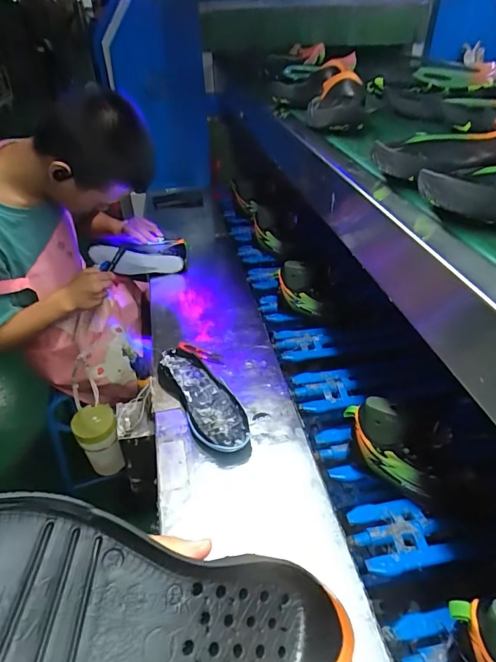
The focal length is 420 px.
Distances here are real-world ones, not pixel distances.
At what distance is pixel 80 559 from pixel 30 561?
2.7 cm

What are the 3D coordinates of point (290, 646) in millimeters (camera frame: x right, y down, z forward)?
(28, 209, 279)

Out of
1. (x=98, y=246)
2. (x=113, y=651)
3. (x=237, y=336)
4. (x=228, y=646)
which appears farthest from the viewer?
(x=98, y=246)

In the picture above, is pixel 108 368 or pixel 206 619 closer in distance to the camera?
pixel 206 619

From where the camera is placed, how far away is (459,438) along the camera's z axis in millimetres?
589

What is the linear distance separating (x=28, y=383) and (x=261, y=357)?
153.2cm

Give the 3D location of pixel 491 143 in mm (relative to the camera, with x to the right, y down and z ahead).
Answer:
(314, -242, 542)

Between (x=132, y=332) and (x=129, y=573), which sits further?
(x=132, y=332)

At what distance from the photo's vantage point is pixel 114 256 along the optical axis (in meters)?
1.018

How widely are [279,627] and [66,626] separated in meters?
0.137

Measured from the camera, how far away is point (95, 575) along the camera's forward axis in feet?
0.800

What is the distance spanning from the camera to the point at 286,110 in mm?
859

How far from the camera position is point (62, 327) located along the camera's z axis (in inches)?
40.35

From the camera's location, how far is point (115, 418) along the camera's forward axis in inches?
30.96

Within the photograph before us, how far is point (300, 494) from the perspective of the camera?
1.999 ft

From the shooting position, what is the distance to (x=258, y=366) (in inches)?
32.48

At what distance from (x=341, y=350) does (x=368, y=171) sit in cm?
46.9

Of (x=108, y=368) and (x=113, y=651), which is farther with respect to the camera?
(x=108, y=368)

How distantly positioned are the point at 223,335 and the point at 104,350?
341mm

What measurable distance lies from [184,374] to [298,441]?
23.8 centimetres

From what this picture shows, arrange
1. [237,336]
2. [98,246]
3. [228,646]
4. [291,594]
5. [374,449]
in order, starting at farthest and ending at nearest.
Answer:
[98,246]
[237,336]
[374,449]
[291,594]
[228,646]

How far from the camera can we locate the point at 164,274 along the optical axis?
1.099 meters

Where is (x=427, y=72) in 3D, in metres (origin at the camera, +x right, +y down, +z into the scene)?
(0.347, -0.499, 0.811)
